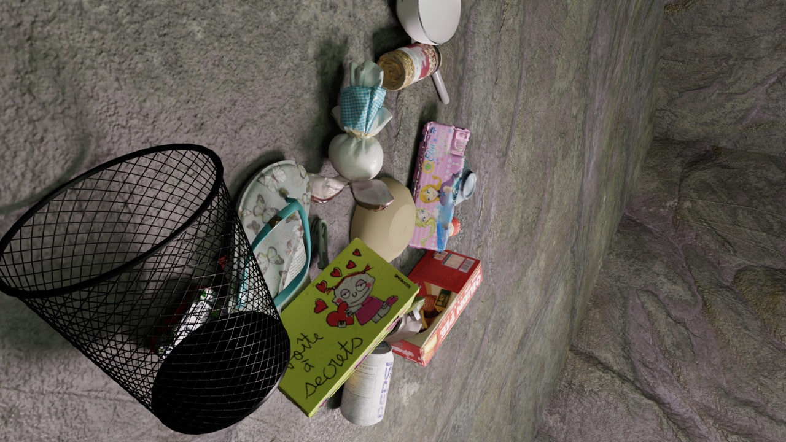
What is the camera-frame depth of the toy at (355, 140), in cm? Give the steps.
Edge pixels: (368, 60), (370, 210)
Actual size across the line of sight ≈ 20.8 cm
Size in pixels = √((370 − 368)² + (210 − 60)²) = 150 px
Focal length ≈ 560 px
Depth = focal length × actual size ÷ size in pixels = 560 × 20.8 ÷ 150 = 77.7 cm
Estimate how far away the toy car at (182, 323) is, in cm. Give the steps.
Edge pixels: (212, 288), (155, 353)
Actual size across the line of sight ≈ 9.7 cm
Size in pixels = √((212 − 155)² + (353 − 288)²) = 86 px
Depth = focal length × actual size ÷ size in pixels = 560 × 9.7 ÷ 86 = 63.2 cm
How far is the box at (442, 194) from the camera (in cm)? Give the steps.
Edge pixels: (447, 124), (424, 248)
Actual size across the line of sight ≈ 22.5 cm
Size in pixels = √((447 − 424)² + (248 − 124)²) = 126 px
Depth = focal length × actual size ÷ size in pixels = 560 × 22.5 ÷ 126 = 100.0 cm
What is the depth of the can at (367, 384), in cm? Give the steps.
Edge pixels: (381, 342), (366, 426)
Actual size across the line of sight ≈ 14.9 cm
Size in pixels = √((381 − 366)² + (426 − 342)²) = 85 px
Depth = focal length × actual size ÷ size in pixels = 560 × 14.9 ÷ 85 = 98.2 cm
